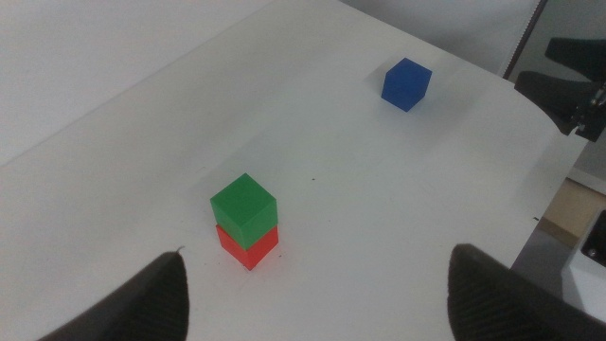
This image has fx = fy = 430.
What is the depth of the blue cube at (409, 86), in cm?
64.5
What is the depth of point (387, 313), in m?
0.478
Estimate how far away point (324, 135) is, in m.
0.632
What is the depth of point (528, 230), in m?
0.535
